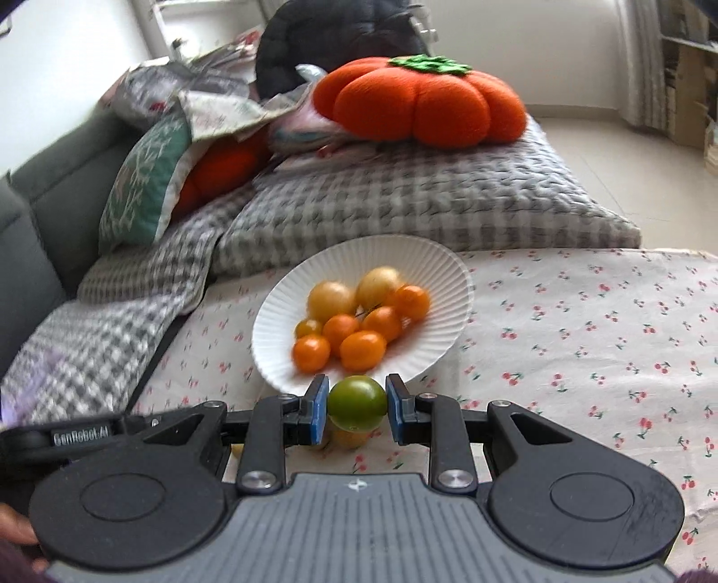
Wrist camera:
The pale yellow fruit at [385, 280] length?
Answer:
Around 48 mm.
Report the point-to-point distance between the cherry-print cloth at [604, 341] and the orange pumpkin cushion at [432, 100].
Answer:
Around 364 mm.
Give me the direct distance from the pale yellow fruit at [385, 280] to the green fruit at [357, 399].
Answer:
Around 196 mm.
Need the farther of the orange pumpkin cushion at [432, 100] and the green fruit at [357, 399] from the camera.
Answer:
The orange pumpkin cushion.
